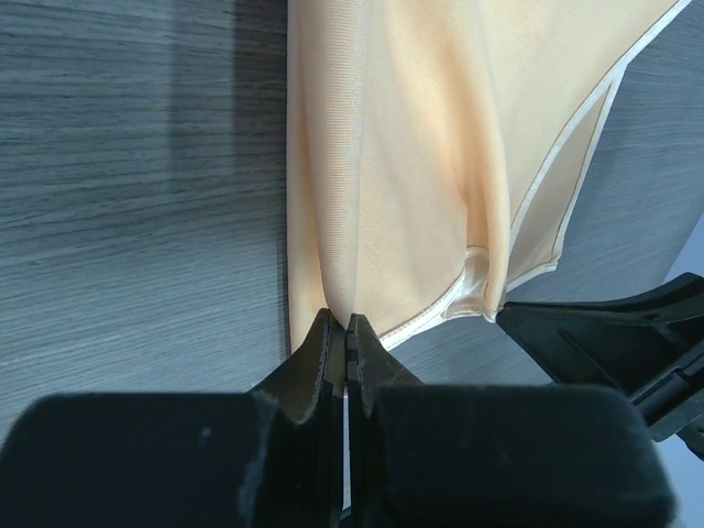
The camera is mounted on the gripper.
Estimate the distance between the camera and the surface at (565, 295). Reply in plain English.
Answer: The camera is 40.3 centimetres from the surface at (565, 295).
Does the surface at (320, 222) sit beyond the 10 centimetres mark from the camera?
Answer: yes
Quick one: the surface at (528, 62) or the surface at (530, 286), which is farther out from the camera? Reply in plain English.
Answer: the surface at (530, 286)
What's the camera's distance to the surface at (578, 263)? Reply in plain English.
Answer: The depth is 38.4 centimetres.
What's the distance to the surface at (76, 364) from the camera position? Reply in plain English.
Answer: About 15.3 centimetres from the camera.
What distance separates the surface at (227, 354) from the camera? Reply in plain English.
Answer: 19.2 centimetres.
